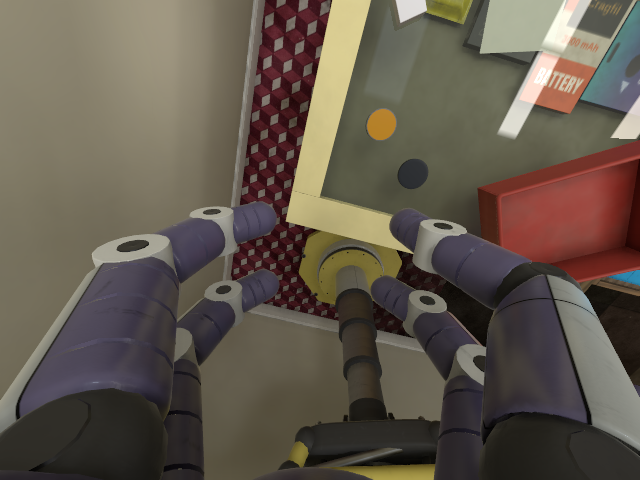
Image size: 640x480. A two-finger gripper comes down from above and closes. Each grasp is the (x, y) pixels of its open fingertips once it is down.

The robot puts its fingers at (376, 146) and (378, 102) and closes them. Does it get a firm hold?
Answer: Yes

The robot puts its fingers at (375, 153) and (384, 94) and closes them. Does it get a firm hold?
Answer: Yes

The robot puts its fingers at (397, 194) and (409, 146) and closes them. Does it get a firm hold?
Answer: Yes

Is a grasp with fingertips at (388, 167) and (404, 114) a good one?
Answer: No

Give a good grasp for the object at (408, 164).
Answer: [[396, 188], [420, 153]]

